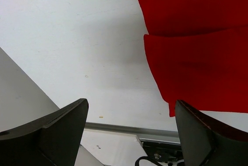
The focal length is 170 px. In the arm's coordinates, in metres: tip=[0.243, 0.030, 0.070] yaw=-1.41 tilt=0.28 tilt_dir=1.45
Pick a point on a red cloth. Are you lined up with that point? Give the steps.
Red cloth: at (219, 42)
Spot straight below the gripper: (146, 62)
Gap right in the image ≈ 0.065 m
Gap up in the image ≈ 0.036 m
Image right, in the arm's axes = (cos(yaw), sin(yaw)) = (cos(-1.41), sin(-1.41)) = (0.160, -0.987)
Image up, in the arm's axes = (-sin(yaw), cos(yaw)) = (0.987, 0.160)
Move = gap right · image right + gap up · image up = 0.065 · (0.160, -0.987) + 0.036 · (0.987, 0.160) = (0.046, -0.058) m
Goal = tip + move = (0.243, 0.030) + (0.046, -0.058) = (0.289, -0.028) m
Distance to move = √(0.046² + (-0.058)²) = 0.074 m
Lined up (within 0.02 m)? 0.074 ≥ 0.02, so no
